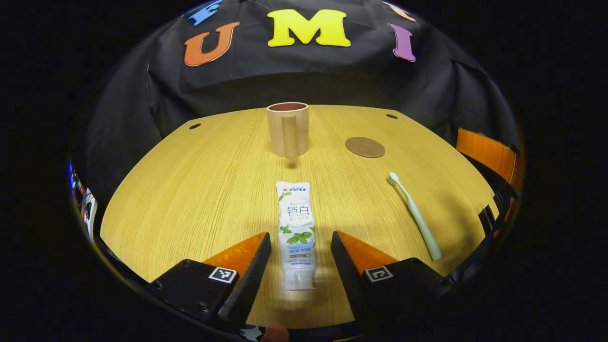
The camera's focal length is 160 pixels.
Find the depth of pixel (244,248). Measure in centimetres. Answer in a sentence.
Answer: The distance from the camera to pixel (244,248) is 10.8 centimetres.
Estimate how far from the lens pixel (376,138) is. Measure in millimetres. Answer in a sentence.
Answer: From where the picture was taken, pixel (376,138) is about 334 millimetres away.
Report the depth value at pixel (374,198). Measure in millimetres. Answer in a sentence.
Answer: Pixel (374,198) is at a depth of 199 millimetres.
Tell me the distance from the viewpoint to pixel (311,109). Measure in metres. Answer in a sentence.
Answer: From the viewpoint of this photo, pixel (311,109) is 0.498 metres away.
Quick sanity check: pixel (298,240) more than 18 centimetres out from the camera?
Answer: No
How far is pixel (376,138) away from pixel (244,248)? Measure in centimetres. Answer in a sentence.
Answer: Pixel (244,248) lies at a distance from pixel (376,138) of about 36.8 centimetres.
